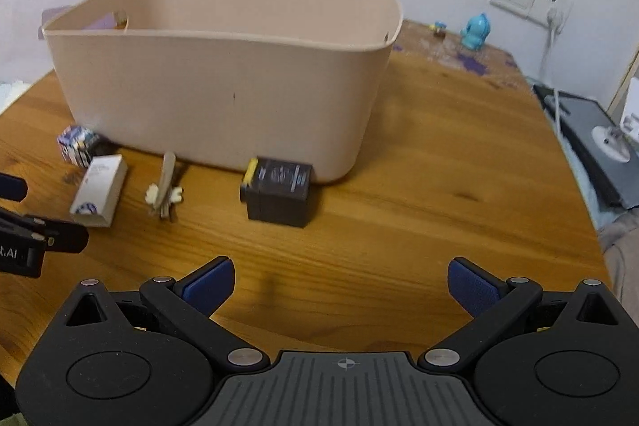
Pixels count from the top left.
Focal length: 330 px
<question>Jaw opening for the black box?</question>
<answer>approximately 0.043 metres</answer>
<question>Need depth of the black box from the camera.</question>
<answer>approximately 0.206 metres</answer>
